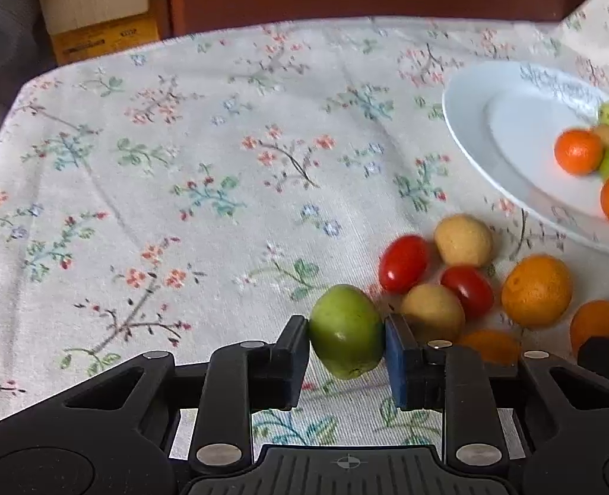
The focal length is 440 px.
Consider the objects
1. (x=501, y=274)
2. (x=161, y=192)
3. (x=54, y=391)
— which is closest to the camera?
(x=54, y=391)

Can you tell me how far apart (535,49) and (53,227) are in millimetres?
424

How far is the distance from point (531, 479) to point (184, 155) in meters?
0.239

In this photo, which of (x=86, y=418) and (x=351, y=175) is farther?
(x=351, y=175)

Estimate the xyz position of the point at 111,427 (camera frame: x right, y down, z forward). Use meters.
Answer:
(-0.034, 0.031, 0.067)

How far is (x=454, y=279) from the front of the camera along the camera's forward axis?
184mm

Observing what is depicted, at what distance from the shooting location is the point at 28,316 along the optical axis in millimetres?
178

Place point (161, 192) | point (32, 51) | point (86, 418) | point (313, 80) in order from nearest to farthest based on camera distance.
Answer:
point (86, 418) < point (161, 192) < point (313, 80) < point (32, 51)

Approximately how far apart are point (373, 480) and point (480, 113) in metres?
0.273

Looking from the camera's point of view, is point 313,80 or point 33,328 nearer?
point 33,328

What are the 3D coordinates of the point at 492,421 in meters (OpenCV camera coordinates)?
(0.032, 0.031, 0.068)

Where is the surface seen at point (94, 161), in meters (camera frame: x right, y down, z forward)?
(-0.128, -0.050, 0.244)

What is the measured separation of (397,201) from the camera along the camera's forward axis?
227mm

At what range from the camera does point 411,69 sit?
31.5 cm

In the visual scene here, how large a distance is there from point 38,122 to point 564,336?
345 mm

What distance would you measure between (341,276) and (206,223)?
7.2 cm

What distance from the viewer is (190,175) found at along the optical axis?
0.239m

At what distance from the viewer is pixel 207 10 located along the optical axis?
12.15 inches

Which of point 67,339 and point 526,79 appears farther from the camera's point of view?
point 526,79

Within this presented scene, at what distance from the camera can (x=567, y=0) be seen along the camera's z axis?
35.2cm

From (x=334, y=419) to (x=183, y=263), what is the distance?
0.098 m

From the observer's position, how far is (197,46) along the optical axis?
317 millimetres

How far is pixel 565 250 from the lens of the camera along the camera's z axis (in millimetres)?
212
